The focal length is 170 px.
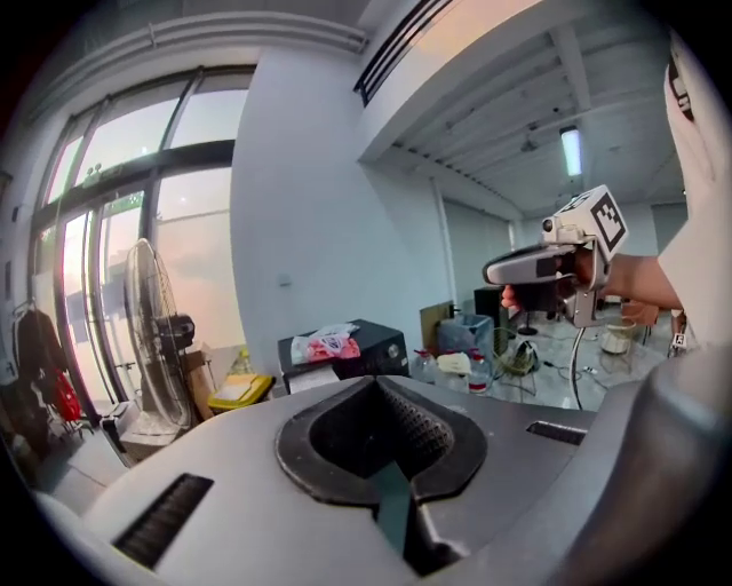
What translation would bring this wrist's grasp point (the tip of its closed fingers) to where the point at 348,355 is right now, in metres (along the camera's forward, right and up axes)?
(0.587, -0.099, -0.210)

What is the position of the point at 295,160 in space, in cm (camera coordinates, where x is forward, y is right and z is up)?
(124.8, -66.0, 117.1)

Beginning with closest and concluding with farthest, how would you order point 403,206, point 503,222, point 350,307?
point 350,307
point 403,206
point 503,222

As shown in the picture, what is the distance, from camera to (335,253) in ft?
4.798

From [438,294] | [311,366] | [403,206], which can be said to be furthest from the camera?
[438,294]

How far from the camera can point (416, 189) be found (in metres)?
1.980

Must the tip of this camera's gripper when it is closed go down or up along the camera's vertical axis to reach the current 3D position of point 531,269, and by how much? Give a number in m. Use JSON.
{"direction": "up", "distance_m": 0.078}

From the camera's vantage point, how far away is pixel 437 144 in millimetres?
1638

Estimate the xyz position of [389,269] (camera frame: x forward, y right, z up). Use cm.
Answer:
(174.4, 19.8, 23.5)

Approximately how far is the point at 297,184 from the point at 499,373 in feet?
10.116

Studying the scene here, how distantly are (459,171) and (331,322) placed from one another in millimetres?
2894

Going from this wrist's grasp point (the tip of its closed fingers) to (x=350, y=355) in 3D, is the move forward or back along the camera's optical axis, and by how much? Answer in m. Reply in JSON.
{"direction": "forward", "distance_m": 0.589}

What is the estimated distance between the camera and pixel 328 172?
140.5 centimetres

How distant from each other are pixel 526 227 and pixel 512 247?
105.8cm

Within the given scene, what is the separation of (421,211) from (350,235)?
1078 millimetres

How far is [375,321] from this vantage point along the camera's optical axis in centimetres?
165.6

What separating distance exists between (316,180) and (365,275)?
983 mm

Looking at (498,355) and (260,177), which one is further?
(498,355)

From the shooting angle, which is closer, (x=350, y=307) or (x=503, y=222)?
(x=350, y=307)

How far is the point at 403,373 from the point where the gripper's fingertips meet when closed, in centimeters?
86.2

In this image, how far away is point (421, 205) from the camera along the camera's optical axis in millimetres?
2019

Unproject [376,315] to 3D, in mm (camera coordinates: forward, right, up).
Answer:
(1665, 66, -221)

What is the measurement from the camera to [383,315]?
5.587 feet

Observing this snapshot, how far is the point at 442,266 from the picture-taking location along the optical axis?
2.193 meters

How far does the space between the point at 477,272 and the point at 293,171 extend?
326.0 cm

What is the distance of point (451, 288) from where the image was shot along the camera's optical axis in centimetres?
225.3

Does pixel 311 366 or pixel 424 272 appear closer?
pixel 311 366
